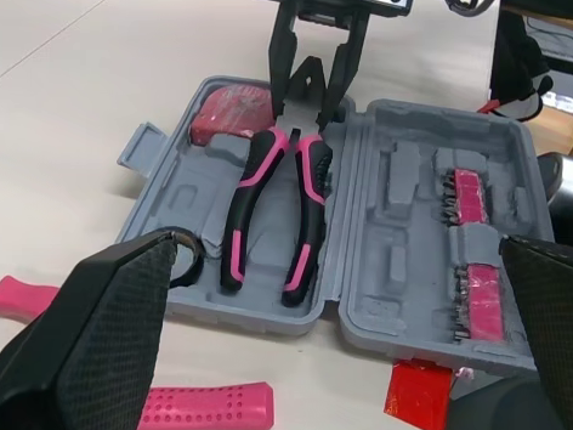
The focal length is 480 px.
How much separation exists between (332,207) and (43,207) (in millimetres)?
184

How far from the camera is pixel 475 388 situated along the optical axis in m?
0.243

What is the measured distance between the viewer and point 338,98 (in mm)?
313

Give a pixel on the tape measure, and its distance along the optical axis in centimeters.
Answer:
(223, 112), 34.2 centimeters

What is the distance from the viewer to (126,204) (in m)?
0.309

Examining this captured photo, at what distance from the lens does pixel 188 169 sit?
32.0 cm

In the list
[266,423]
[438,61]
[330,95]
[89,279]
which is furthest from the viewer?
[438,61]

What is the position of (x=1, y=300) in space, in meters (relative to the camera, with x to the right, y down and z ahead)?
(-0.149, 0.045, 0.255)

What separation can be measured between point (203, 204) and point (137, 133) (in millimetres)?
70

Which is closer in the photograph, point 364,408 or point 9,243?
point 364,408

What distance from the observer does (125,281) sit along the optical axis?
7.6cm

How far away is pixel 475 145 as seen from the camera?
0.350 meters

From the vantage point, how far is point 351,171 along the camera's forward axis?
317mm

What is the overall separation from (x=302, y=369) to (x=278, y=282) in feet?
0.162

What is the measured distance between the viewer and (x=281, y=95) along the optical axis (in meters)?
0.325

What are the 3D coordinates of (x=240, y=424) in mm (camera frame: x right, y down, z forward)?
(-20, 95, 220)

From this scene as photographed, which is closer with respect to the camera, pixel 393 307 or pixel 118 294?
pixel 118 294

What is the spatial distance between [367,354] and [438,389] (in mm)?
39
